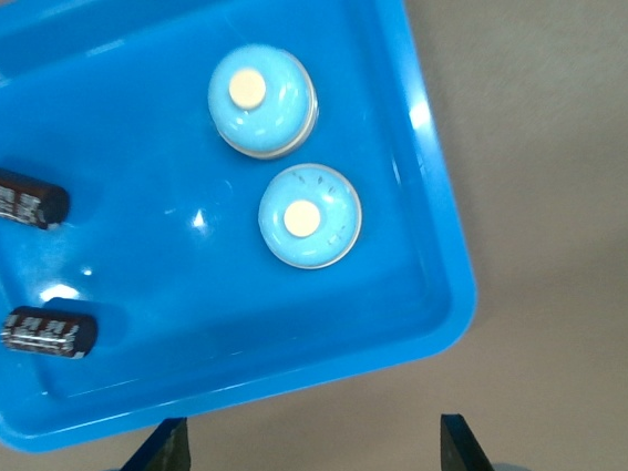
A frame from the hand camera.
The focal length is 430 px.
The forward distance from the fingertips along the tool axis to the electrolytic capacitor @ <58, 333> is 110 millimeters.
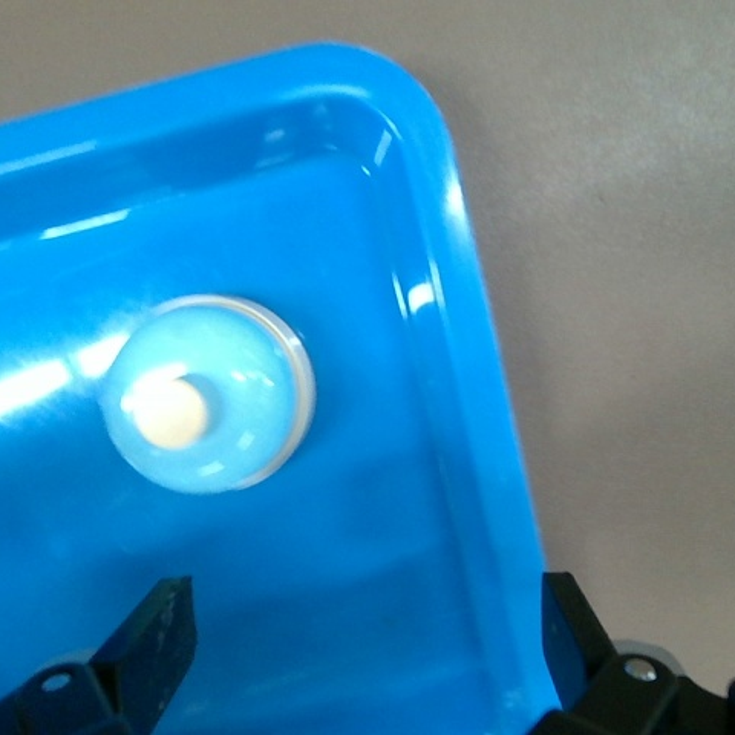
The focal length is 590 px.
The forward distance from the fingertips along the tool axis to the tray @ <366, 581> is 48 millimeters.
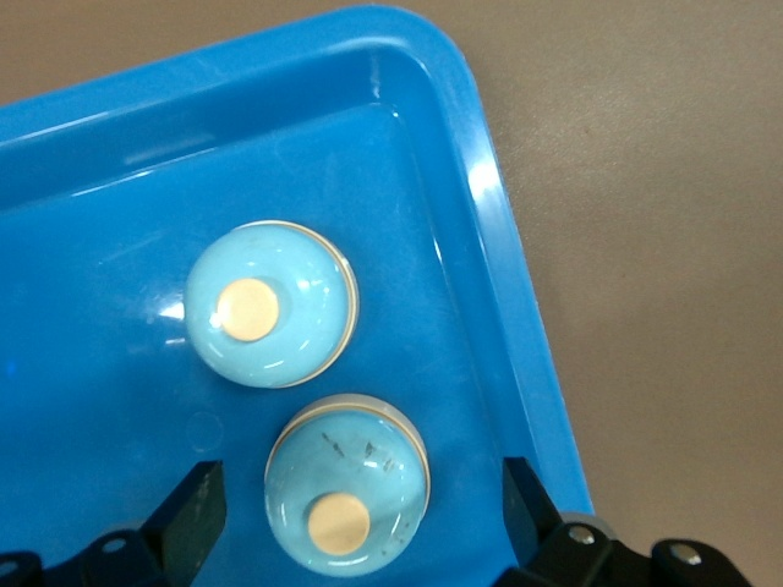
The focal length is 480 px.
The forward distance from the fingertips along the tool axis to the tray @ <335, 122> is 43 millimeters.
